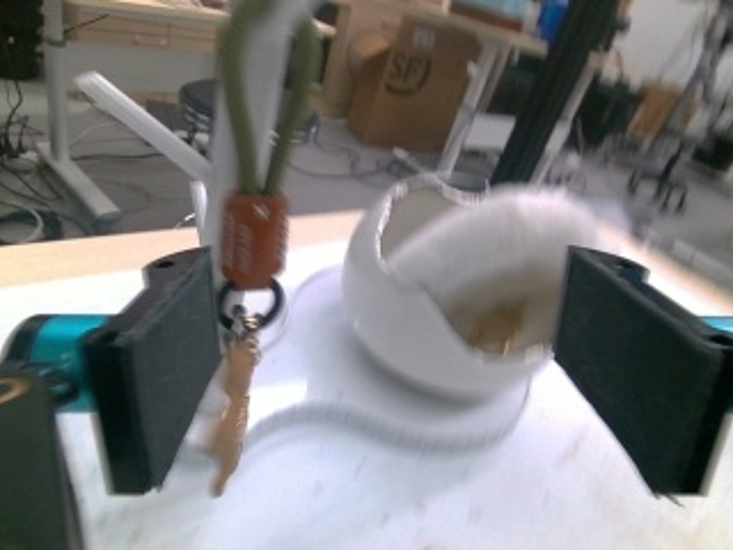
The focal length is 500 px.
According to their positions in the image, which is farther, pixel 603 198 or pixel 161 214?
pixel 603 198

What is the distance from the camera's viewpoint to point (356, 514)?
0.236 m

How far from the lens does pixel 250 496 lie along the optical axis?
227 mm

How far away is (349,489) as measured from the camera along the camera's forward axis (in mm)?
245

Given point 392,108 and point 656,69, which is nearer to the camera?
point 392,108

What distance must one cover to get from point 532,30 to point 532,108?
34.96 inches

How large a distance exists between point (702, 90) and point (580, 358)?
14.836 ft

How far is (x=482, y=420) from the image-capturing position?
0.967ft

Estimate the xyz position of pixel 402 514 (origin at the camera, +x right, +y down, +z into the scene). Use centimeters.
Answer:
(1.7, 11.7, 24.3)

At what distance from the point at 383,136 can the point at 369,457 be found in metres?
2.602

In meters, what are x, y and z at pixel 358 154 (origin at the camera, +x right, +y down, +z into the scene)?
(-0.046, -0.642, 2.663)

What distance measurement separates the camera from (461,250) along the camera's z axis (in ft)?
0.756

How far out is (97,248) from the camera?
347mm

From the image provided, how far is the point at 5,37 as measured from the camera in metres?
2.008

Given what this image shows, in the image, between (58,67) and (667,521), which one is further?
(58,67)

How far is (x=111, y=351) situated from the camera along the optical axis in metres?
0.067

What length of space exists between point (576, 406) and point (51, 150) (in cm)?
176.2
